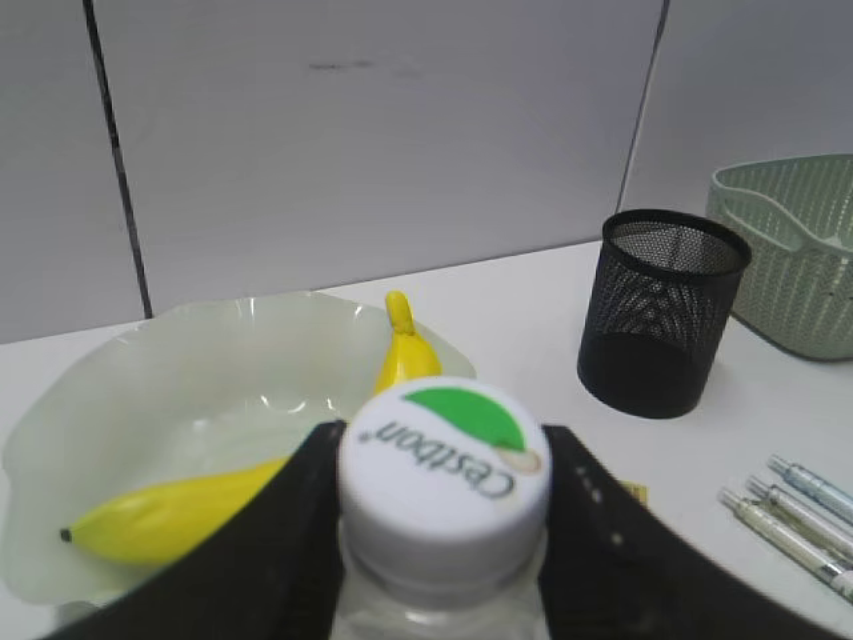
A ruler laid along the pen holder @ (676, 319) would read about 12.7 cm.
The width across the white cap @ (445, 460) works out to 2.9 cm.
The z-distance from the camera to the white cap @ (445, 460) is 9.3 cm.
